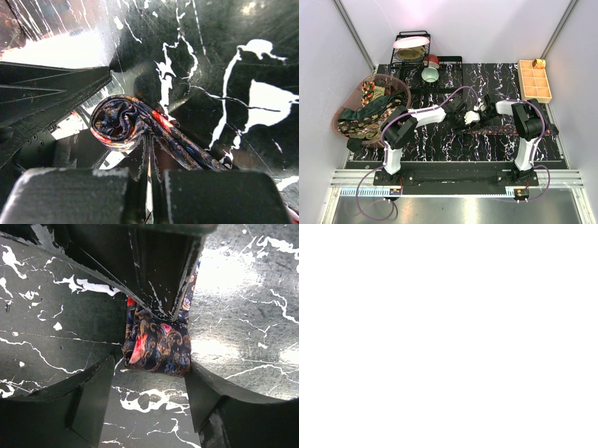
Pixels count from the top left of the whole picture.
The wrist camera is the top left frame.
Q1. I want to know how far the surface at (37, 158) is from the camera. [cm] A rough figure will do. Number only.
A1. 15

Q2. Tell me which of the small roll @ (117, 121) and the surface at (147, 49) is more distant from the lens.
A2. small roll @ (117, 121)

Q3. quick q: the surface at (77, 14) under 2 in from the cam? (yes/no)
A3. no

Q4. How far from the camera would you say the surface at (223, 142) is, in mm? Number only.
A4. 90

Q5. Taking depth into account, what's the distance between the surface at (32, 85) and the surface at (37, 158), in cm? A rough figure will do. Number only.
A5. 7

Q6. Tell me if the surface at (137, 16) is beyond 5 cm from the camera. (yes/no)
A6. yes

